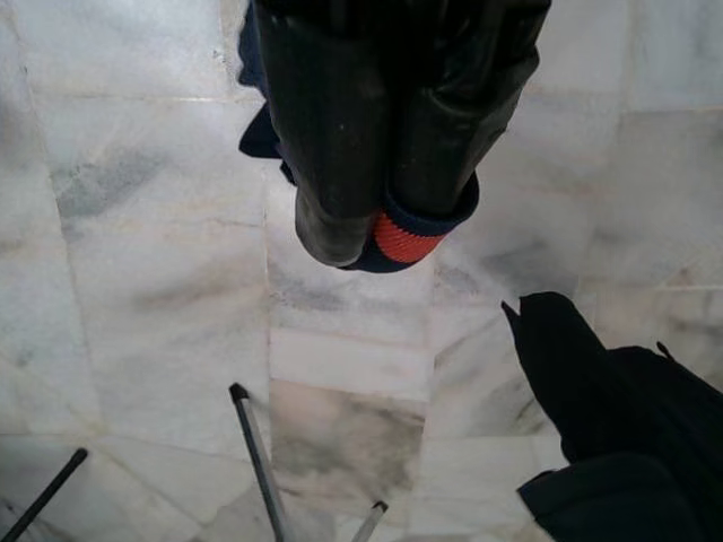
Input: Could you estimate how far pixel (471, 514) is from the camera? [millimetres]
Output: Roughly 988 mm.
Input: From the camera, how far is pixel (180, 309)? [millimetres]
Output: Its depth is about 750 mm.
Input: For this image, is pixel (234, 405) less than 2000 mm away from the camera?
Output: yep
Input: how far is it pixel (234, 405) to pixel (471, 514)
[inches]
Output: They're about 22.8 in apart.
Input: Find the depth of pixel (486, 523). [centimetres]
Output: Approximately 100.4 cm.
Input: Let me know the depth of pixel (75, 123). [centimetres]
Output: It's about 62.2 cm away.
